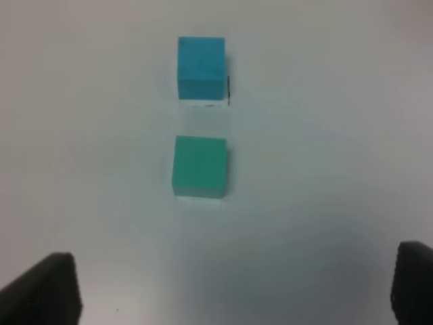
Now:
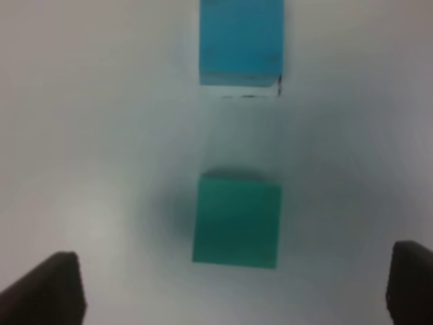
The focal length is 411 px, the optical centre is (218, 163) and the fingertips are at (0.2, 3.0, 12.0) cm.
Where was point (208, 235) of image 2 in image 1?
[180, 167]
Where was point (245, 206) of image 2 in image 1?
[204, 150]
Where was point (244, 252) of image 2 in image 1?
[203, 177]
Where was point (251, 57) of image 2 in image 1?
[207, 72]
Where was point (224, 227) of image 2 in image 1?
[190, 162]
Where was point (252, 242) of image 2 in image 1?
[208, 171]
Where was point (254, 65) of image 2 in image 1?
[209, 76]
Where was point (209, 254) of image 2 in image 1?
[180, 178]
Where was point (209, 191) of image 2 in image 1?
[181, 142]
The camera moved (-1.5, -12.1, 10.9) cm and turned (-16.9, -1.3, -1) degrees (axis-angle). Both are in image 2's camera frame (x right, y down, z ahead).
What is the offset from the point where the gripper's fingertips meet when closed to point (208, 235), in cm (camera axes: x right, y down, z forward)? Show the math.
In image 1: (180, 167)
Lens distortion: small
Corrected for the turn = (180, 167) rotated by (16.9, 1.3, 1) degrees = (189, 42)
Parallax in y = 42 - 235 = -193 px
Pixels from centre = 42 - 163 = -121 px
Depth = (focal length × move down - pixels from centre × move ahead) / parallax = (411 × (-12.1) - (-121) × 10.9) / (-193) = (-4973.1 - (-1318.9)) / (-193) = -3654.2 / (-193) = 18.9 cm
Right of the camera = (x - centre x) × depth / focal length = (208 - 218) × 18.9 / 411 = -0.5 cm
Down from the camera = (y - centre y) × depth / focal length = (235 - 163) × 18.9 / 411 = 3.3 cm
Offset = (right, down, depth) - fingertips = (-0.5, 3.3, 18.9) - (0.2, 3.0, 12.0) = (-0.7, 0.3, 6.9) cm
Between the fingers? no
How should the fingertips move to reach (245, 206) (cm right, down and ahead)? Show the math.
In image 1: (204, 150)
Lens distortion: small
Corrected for the turn = (204, 150) rotated by (16.9, 1.3, 1) degrees = (214, 24)
Parallax in y = 24 - 206 = -182 px
Pixels from centre = 24 - 163 = -139 px
Depth = (focal length × move down - pixels from centre × move ahead) / parallax = (411 × (-12.1) - (-139) × 10.9) / (-182) = (-4973.1 - (-1515.1)) / (-182) = -3458 / (-182) = 19.0 cm
Right of the camera = (x - centre x) × depth / focal length = (245 - 218) × 19.0 / 411 = 1.2 cm
Down from the camera = (y - centre y) × depth / focal length = (206 - 163) × 19.0 / 411 = 2.0 cm
Offset = (right, down, depth) - fingertips = (1.2, 2.0, 19.0) - (0.2, 3.0, 12.0) = (1.0, -1.0, 7.0) cm
Between the fingers? no
